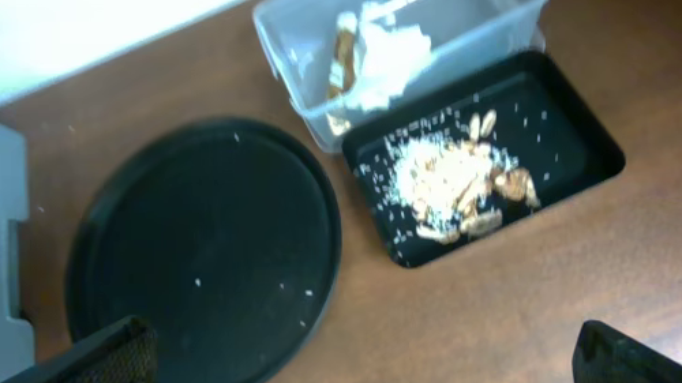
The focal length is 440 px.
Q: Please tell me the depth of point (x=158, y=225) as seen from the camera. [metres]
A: 0.594
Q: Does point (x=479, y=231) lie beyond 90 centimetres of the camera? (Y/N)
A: N
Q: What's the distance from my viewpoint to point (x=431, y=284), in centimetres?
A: 48.5
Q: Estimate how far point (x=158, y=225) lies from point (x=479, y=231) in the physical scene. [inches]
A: 16.0
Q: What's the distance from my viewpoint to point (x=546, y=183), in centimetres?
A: 48.9
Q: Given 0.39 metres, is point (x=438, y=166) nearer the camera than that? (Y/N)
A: N
